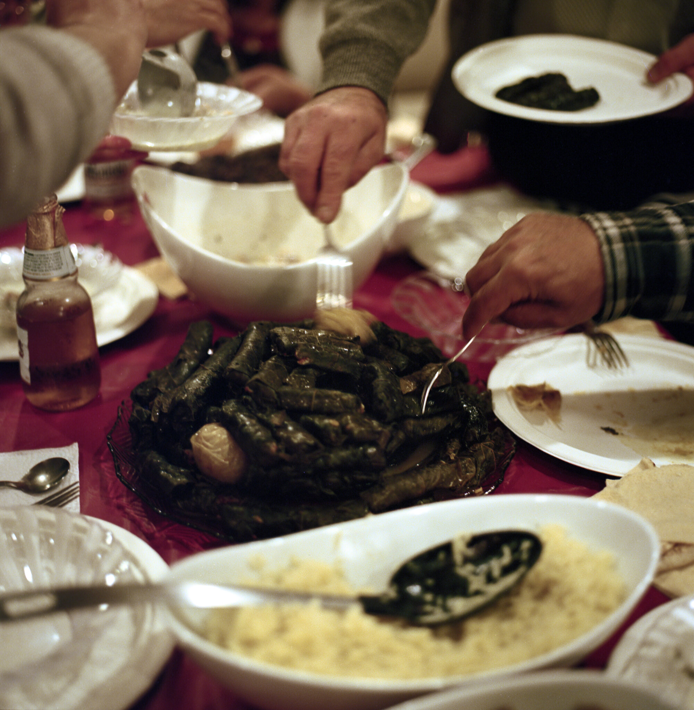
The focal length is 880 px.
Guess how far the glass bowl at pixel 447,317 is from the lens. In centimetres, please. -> 104.2
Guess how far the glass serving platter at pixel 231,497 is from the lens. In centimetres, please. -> 71.7
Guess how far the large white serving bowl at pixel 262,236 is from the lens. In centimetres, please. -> 107.5
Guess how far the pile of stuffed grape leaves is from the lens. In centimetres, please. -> 73.7
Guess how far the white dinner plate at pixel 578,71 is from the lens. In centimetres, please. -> 107.3
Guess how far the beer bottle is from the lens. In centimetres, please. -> 81.4
